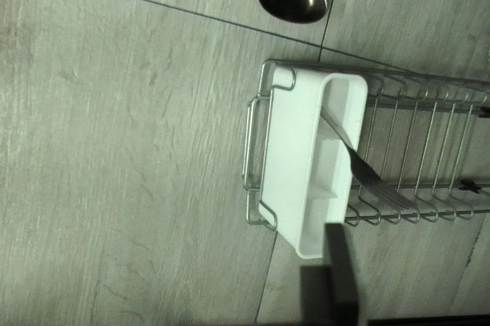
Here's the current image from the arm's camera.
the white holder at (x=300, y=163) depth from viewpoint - 40.9 cm
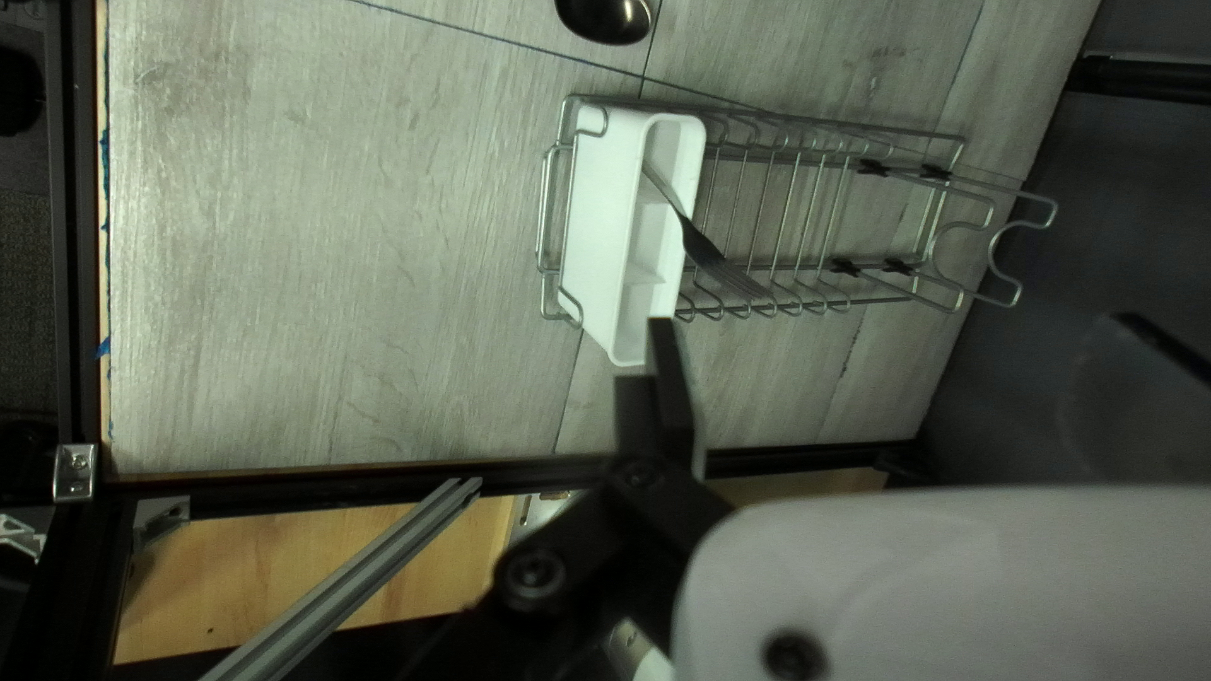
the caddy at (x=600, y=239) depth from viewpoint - 42.9 cm
